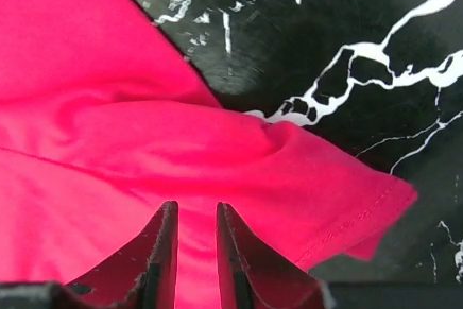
Q1. Quick sanity check: is the pink cloth near <32, 120> closer than 40 millimeters to the end effector tips?
A1. No.

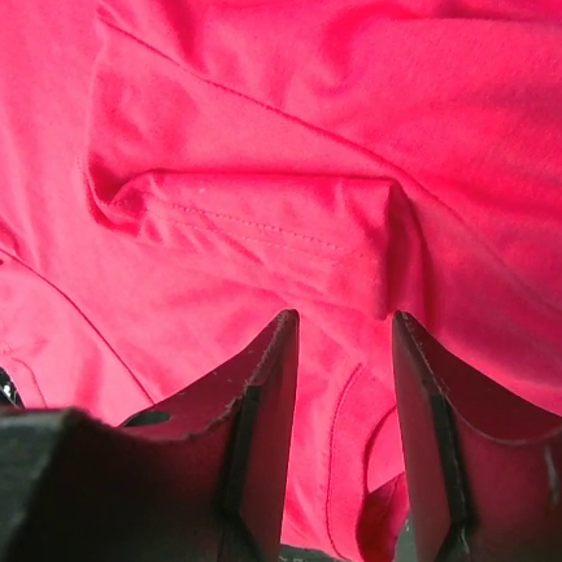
Q2. Quick sanity check: is the pink cloth near <349, 133> closer than 70 millimeters to the end effector tips?
A2. Yes.

